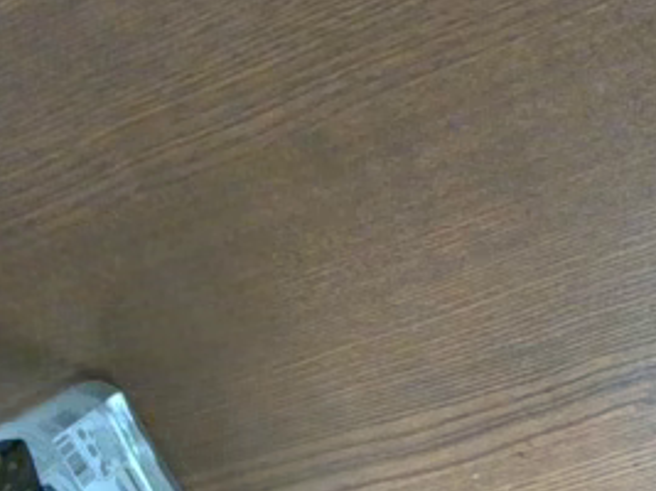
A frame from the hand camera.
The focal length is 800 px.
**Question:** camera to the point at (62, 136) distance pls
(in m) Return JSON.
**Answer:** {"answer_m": 0.389}

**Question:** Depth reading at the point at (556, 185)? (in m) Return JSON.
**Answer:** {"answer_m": 0.335}

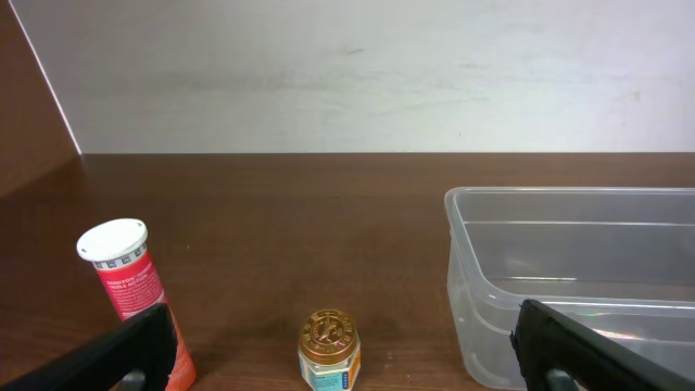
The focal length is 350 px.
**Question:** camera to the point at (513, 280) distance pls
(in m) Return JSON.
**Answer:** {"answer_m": 0.344}

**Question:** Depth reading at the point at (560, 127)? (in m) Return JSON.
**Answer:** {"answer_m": 0.598}

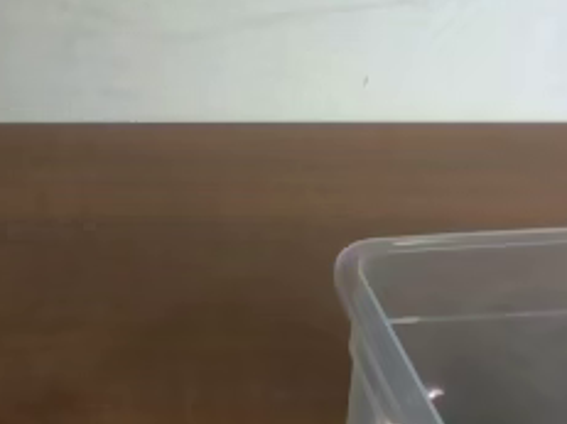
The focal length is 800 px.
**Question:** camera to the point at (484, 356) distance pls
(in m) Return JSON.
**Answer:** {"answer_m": 0.344}

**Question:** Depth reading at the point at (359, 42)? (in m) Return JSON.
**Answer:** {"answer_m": 0.631}

